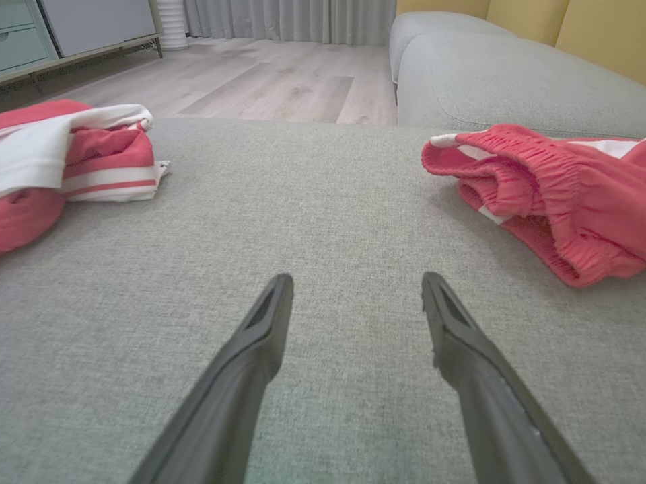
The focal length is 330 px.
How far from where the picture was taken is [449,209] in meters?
0.211

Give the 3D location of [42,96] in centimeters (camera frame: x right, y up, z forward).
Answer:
(-143.3, 74.7, 179.1)

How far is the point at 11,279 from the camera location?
18.7cm

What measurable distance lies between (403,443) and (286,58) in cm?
289.1

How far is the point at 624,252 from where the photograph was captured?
5.60 inches

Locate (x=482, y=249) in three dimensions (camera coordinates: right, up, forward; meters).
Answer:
(0.091, -0.004, 0.181)

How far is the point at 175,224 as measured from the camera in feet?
0.704

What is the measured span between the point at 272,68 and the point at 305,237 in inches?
96.11

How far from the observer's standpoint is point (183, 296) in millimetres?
168

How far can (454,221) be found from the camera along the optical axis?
0.202 m

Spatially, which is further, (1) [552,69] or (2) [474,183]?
(1) [552,69]

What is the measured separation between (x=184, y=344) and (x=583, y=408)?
0.546 feet

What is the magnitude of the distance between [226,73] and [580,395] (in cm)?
246.5

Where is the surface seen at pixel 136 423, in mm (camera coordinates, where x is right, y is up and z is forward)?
(-70, -68, 125)

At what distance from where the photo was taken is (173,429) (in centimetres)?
6.3

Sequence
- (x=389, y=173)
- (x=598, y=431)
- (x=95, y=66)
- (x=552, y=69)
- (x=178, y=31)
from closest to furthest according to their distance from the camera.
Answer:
(x=598, y=431)
(x=389, y=173)
(x=552, y=69)
(x=95, y=66)
(x=178, y=31)

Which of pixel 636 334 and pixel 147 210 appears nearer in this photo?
pixel 636 334

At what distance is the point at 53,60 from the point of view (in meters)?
1.738

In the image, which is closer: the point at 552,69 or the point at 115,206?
the point at 115,206

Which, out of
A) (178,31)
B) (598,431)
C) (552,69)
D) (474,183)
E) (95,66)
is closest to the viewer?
(598,431)

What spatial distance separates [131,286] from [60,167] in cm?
9.2

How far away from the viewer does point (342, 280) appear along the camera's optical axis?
6.67 inches

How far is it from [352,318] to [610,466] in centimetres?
11.1
